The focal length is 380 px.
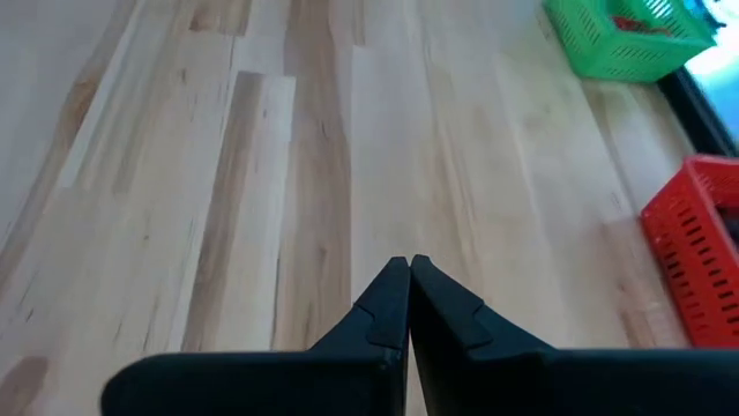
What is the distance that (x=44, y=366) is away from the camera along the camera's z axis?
175 millimetres

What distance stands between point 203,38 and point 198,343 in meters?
0.23

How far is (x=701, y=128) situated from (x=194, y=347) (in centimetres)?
44.2

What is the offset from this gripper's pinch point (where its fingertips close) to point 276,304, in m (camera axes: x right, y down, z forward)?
(-0.067, 0.035, 0.100)

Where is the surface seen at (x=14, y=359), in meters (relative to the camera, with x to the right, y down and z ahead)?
(-0.170, 0.071, 0.174)

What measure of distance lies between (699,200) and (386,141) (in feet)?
0.68

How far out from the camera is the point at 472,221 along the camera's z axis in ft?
0.85

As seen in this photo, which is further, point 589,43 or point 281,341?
point 589,43

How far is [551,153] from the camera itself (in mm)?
307

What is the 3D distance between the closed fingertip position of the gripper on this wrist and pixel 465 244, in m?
0.15

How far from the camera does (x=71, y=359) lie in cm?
17.8

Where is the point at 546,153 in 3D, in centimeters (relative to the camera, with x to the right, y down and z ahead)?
(13.9, -4.5, 30.6)

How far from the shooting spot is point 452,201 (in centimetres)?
26.5

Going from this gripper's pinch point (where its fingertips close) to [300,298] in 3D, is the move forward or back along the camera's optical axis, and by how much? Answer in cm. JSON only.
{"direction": "forward", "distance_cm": 10.4}

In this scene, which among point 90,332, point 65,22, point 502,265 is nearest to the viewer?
point 90,332

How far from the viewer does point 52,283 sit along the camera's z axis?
7.57 inches

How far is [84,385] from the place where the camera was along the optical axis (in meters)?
0.17

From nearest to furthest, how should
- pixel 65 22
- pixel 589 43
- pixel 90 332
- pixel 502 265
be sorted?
1. pixel 90 332
2. pixel 502 265
3. pixel 65 22
4. pixel 589 43

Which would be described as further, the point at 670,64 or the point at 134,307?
the point at 670,64

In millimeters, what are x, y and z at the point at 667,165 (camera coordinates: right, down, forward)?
(255, -37, 325)

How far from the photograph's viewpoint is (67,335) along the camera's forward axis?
0.600ft

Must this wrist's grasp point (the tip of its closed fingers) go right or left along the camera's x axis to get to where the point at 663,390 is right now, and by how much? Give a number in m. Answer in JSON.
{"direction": "right", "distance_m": 0.016}

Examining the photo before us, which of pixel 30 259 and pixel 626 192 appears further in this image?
pixel 626 192

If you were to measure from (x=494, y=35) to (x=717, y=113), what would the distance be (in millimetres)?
217

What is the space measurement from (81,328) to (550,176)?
316 mm

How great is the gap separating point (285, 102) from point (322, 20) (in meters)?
0.11

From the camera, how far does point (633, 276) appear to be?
0.863 ft
